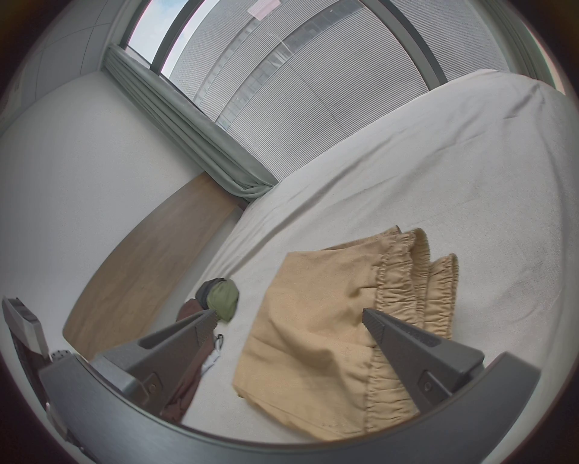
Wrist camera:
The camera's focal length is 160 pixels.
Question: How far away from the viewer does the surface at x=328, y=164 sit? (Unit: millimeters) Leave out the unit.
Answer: 635

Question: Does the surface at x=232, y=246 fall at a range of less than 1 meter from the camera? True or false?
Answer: True

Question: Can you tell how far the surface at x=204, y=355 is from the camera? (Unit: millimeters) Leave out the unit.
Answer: 268

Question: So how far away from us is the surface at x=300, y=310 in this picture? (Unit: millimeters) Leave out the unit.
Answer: 175

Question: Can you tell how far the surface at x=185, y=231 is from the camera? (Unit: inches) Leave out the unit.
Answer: 34.4

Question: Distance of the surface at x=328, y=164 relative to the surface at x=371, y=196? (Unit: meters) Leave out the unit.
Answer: 0.416

